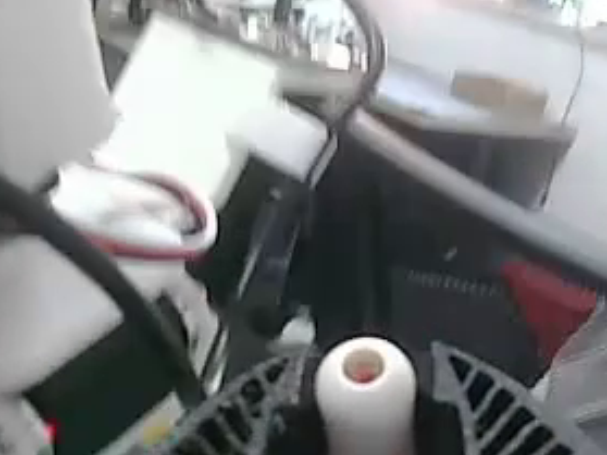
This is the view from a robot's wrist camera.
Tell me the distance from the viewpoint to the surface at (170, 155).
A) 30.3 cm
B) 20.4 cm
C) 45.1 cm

B)

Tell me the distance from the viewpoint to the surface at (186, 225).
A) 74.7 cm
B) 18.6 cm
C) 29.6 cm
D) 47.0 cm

B)

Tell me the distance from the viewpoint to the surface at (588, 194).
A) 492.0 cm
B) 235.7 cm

B)

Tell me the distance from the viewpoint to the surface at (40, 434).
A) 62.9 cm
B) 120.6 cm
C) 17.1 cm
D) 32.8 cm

C)

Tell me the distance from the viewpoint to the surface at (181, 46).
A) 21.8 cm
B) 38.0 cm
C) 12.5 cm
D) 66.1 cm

A)

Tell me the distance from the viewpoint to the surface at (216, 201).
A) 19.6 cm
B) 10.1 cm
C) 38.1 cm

A)

